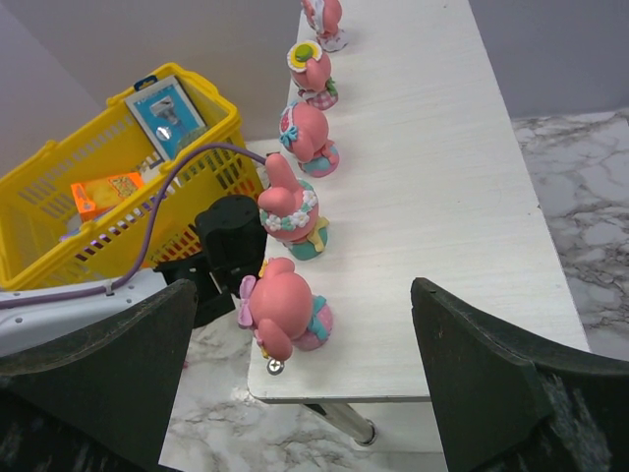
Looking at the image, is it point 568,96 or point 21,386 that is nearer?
point 21,386

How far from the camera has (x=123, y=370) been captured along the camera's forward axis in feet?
0.307

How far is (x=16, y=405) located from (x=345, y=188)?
10.79 inches

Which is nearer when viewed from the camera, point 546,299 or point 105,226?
point 546,299

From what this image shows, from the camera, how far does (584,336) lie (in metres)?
0.205

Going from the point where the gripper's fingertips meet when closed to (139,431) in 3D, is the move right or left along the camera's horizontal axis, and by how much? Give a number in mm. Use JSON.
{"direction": "left", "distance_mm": 41}

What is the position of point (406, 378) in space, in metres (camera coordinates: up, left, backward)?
(-0.080, -0.051, -0.221)

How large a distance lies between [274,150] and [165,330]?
0.845m

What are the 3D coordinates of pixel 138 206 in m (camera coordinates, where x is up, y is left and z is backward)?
(0.050, 0.279, -0.598)

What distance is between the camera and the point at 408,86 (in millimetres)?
365

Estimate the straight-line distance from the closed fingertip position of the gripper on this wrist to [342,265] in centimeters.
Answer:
12.9

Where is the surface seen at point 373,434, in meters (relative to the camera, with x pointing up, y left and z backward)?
(-0.237, -0.069, -0.463)

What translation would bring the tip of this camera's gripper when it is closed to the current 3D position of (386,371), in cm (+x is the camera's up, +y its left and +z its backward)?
(-5.9, -4.7, -7.8)

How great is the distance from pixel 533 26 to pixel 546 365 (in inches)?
28.97

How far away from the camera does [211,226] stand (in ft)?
1.354

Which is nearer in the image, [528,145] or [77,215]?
[528,145]

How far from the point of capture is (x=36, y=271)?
1.831 feet

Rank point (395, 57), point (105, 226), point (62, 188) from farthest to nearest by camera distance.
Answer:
point (62, 188) → point (105, 226) → point (395, 57)

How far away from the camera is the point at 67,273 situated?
1.972 feet

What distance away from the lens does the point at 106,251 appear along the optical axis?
62.4 centimetres

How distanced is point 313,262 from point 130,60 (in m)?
0.806

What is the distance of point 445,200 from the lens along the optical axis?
11.06 inches

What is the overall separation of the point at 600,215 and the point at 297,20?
60.9cm

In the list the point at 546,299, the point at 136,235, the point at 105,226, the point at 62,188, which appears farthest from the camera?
the point at 62,188

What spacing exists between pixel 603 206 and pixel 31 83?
1.133m

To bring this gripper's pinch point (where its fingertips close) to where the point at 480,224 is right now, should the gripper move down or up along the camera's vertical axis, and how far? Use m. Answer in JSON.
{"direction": "up", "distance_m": 0.029}

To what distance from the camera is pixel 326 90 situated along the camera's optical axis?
14.62 inches
